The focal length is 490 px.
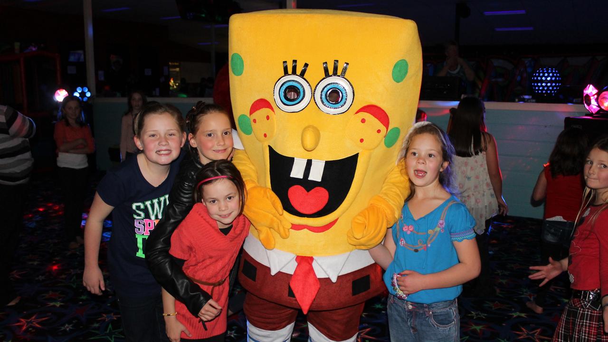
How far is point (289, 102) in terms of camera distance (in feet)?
5.86

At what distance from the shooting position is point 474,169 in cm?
309

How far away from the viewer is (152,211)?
1.91 meters

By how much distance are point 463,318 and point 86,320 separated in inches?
95.5

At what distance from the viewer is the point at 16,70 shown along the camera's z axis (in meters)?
8.77

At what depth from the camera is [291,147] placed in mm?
1770

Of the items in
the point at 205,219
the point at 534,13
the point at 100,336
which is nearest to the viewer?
the point at 205,219

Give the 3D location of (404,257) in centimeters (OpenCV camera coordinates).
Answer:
(36, 31, 175)

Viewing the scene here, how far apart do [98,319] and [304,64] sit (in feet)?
7.56

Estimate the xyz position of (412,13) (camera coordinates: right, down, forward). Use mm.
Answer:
(2570, -3729, 11594)

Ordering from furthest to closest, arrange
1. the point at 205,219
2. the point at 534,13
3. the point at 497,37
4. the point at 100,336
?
the point at 497,37
the point at 534,13
the point at 100,336
the point at 205,219

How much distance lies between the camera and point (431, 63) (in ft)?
45.6

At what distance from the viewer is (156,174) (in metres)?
1.93

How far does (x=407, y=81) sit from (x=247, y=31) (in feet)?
2.06

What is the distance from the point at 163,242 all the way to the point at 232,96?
0.63 metres

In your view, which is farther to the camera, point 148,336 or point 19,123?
point 19,123

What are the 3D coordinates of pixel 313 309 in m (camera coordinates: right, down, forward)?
(0.03, 0.52, 1.84)

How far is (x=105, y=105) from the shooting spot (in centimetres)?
786

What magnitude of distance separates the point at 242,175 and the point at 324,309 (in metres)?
0.60

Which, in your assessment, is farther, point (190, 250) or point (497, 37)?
point (497, 37)

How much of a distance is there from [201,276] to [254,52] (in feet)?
2.77

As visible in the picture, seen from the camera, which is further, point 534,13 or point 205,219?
point 534,13

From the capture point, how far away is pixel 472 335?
2.97 metres
